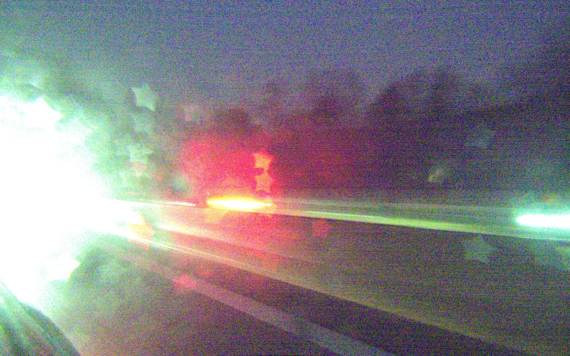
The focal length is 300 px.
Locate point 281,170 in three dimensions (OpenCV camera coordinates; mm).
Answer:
(151, -931, 42342)

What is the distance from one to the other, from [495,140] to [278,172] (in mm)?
25308

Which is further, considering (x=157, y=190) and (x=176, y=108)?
(x=157, y=190)

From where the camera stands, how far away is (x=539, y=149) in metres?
23.8

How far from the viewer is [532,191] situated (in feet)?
68.8

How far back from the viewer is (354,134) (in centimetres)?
4565

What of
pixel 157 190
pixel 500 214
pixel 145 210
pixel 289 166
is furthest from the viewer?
pixel 157 190

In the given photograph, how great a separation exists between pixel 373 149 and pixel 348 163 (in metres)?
3.21

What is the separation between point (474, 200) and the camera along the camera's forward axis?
2309 cm

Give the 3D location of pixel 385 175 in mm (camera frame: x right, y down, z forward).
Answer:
(11080, -121, 31355)

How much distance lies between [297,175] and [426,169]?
15760mm

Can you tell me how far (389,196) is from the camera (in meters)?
27.7

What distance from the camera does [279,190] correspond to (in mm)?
37053

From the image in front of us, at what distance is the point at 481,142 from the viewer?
26.6 metres

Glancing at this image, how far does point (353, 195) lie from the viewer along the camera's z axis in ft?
99.1

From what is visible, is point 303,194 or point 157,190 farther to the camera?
point 157,190

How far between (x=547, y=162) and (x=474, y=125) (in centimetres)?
1285

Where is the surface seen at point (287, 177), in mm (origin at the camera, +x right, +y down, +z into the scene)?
(942, 32, 40029)

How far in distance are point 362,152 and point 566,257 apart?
31.9 metres

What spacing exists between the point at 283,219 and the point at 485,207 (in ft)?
57.2

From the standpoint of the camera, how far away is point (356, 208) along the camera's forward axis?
29.5 m

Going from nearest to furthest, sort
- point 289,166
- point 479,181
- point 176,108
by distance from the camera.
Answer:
point 176,108 → point 479,181 → point 289,166

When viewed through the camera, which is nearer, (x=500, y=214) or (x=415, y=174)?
(x=500, y=214)
